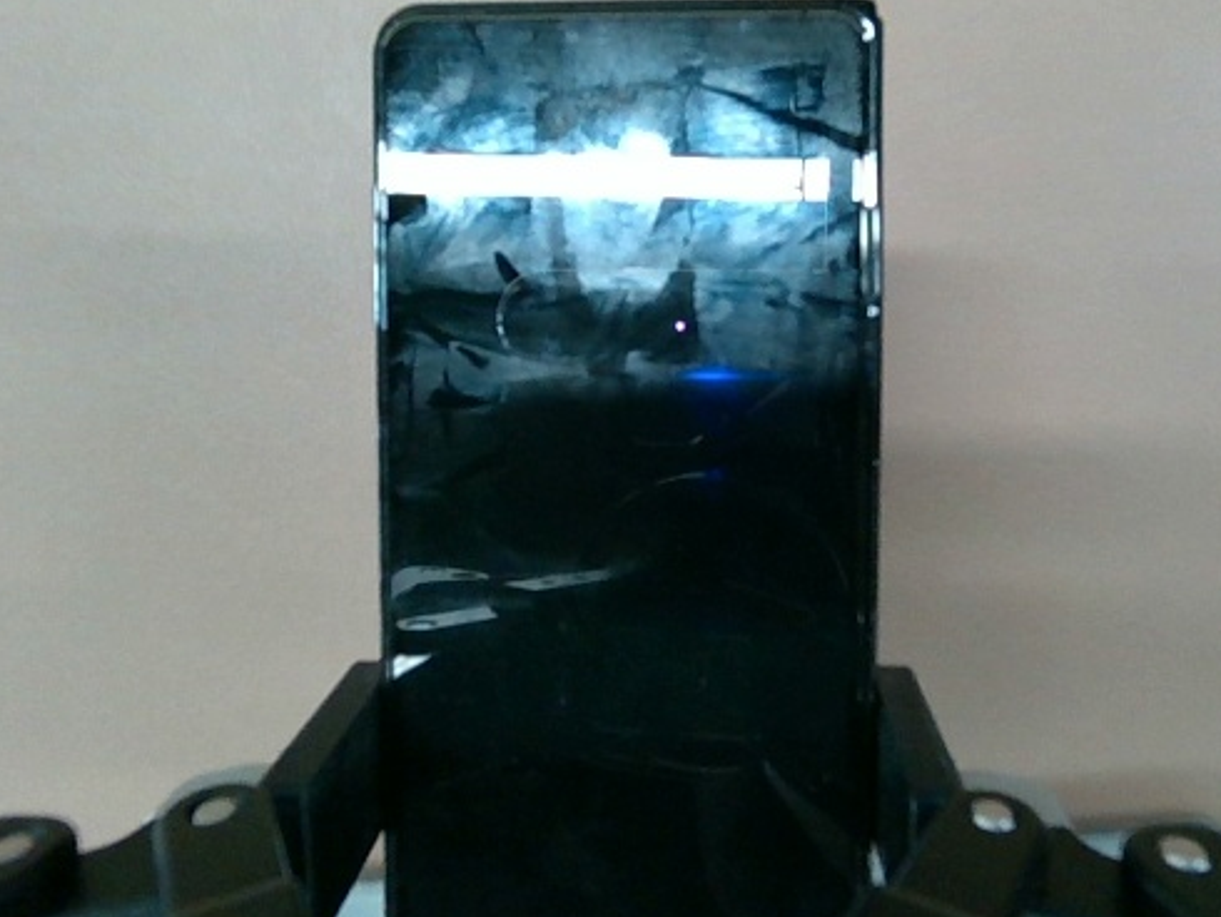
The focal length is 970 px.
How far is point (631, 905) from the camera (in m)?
0.140
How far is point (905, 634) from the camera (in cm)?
31.7
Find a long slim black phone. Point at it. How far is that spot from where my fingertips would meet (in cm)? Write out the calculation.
Where the fingertips would meet: pixel (640, 706), depth ≈ 16.4 cm
Long slim black phone: pixel (629, 190), depth ≈ 13.6 cm
Ahead = object depth − fingertip depth = 13.6 − 16.4 = -2.8 cm
Right of the fingertips ≈ 0.0 cm
Down from the fingertips ≈ -8.3 cm
Straight-line distance = √(ahead² + right² + down²) = √((-2.8)² + 0.0² + (-8.3)²) = 8.8 cm
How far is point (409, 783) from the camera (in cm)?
14.2
